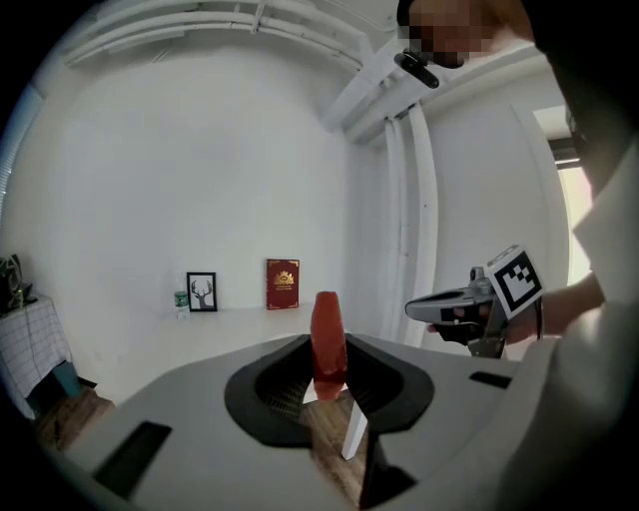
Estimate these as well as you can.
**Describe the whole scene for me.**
A black-jawed gripper in the foreground holds a long reddish object, with plain white walls and white pipes behind it. Against the far wall are a framed deer picture, a dark red book-like item with gold decoration and a bottle. On the right, a person holds a gray device with a black and white marker cube, and a table with a checked cloth stands at the far left.

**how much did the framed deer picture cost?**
Can't tell its price from the photo.

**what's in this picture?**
A fisheye view from a gripper holding a reddish elongated object in a white room, with a person at the right holding another gripper-like device.

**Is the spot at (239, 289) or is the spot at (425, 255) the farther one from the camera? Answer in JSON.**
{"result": "spot at (239, 289)"}

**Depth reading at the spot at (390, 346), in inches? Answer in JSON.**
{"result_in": 3.0}

